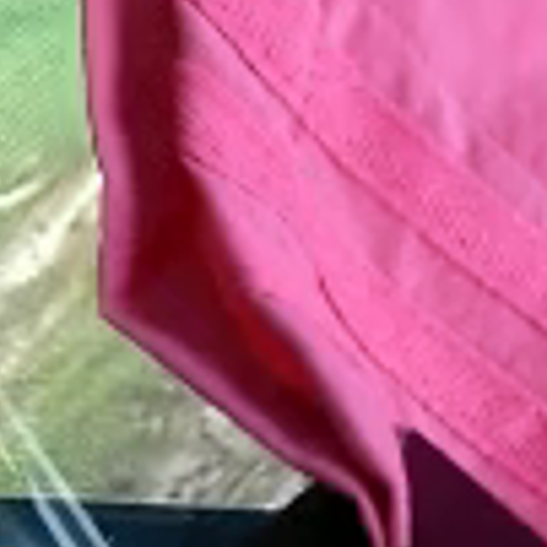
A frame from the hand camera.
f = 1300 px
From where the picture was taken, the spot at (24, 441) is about 190 millimeters away.
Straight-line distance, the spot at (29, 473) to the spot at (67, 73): 60 millimeters.
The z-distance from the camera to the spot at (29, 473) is 192 millimeters.
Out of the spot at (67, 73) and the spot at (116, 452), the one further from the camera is the spot at (116, 452).
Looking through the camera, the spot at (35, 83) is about 169 millimeters away.
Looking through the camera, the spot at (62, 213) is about 178 millimeters away.
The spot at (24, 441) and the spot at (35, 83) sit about 53 millimeters from each other.
